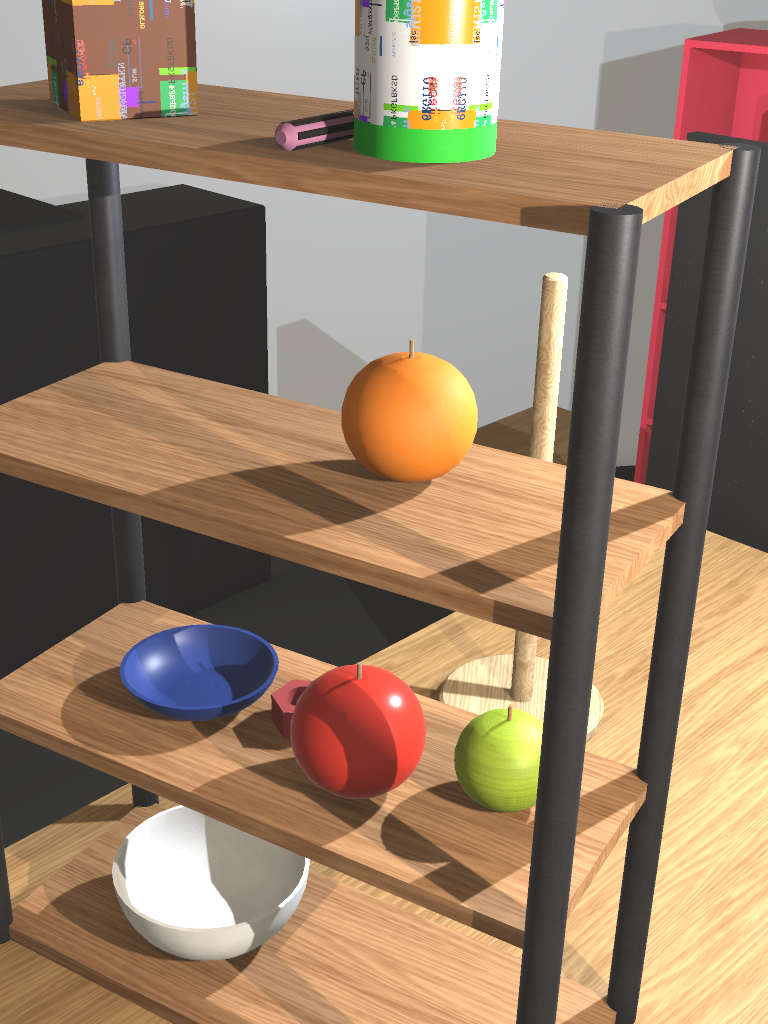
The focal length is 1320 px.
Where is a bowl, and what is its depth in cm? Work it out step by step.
Location: (205, 885)
Edge pixels: (116, 854), (283, 924)
Apparent size = sqrt((283 - 116)^2 + (924 - 854)^2) = 181 px
Physical size ≈ 13.5 cm
Depth = focal length * physical size / apparent size = 1320 * 13.5 / 181 = 98.5 cm
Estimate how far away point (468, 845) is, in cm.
76.4
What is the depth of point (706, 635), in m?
1.38
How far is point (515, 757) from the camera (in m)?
0.76
